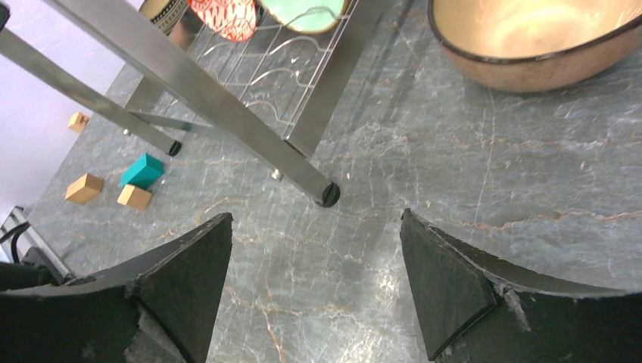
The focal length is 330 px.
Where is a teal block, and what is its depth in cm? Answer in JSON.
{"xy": [143, 173], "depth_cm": 41.9}
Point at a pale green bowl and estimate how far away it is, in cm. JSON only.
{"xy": [317, 18], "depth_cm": 32.0}
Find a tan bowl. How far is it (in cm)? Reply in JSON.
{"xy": [529, 45], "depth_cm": 23.4}
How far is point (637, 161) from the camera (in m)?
0.183
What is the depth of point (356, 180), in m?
0.273
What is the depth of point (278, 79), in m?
0.386
